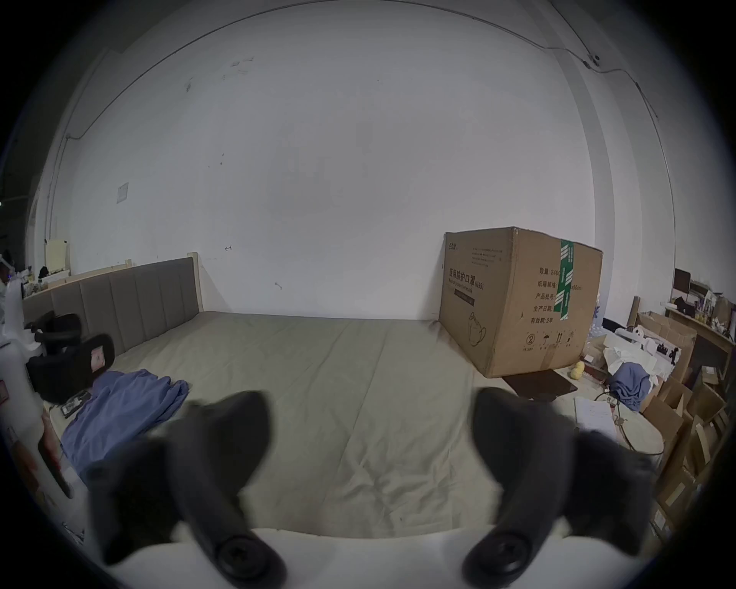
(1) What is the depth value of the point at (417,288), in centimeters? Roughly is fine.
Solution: Looks like 118 cm.
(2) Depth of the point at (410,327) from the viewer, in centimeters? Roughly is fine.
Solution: About 109 cm from the camera.
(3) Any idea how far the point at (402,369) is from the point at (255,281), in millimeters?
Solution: My estimate is 964 mm.
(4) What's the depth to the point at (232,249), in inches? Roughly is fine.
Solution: The camera is 44 in from the point at (232,249).
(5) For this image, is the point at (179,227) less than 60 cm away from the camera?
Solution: No.
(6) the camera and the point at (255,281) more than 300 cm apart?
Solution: No.
